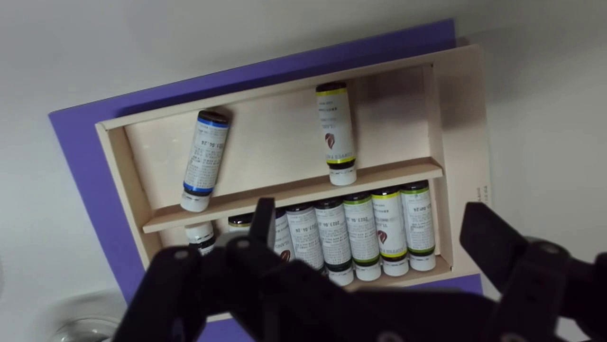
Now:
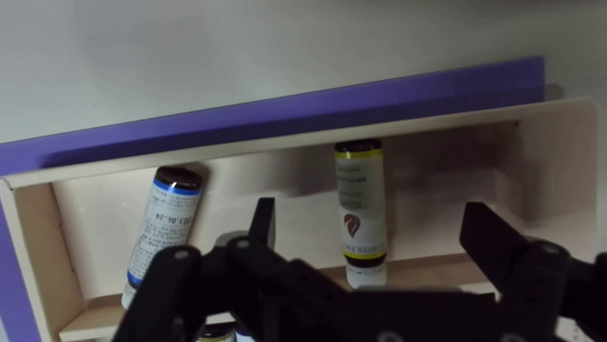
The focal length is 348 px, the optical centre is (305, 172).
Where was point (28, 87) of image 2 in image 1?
[101, 62]
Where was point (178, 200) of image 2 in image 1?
[215, 130]
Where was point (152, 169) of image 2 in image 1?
[196, 112]
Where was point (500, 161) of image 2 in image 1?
[427, 92]
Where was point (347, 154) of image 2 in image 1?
[323, 92]
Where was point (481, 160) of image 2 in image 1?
[415, 93]
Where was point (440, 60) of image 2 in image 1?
[384, 25]
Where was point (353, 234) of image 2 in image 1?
[331, 147]
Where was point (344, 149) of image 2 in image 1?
[322, 90]
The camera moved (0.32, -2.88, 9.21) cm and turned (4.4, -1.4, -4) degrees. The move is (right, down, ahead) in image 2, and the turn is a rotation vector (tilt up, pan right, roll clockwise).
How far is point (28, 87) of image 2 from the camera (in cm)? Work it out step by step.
Same point in image 1: (101, 62)
Lens distortion: small
With the camera's turn undone = (101, 62) rotated by (-4.4, 1.4, 4) degrees = (124, 79)
Shift in x = 124 - 28 = 96 px
Pixels from centre = 124 - 305 = -181 px
Depth = (focal length * move right - pixels from centre * move ahead) / shift = (348 * 0.32 - (-181) * 9.21) / 96 = (111.36 - (-1667.01)) / 96 = 1778.37 / 96 = 18.5 cm
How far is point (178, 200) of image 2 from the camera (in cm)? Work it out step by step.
Same point in image 1: (215, 130)
Lens distortion: small
With the camera's turn undone = (215, 130) rotated by (-4.4, 1.4, 4) degrees = (227, 151)
Shift in x = 227 - 178 = 49 px
Pixels from centre = 227 - 305 = -78 px
Depth = (focal length * move right - pixels from centre * move ahead) / shift = (348 * 0.32 - (-78) * 9.21) / 49 = (111.36 - (-718.38)) / 49 = 829.74 / 49 = 16.9 cm
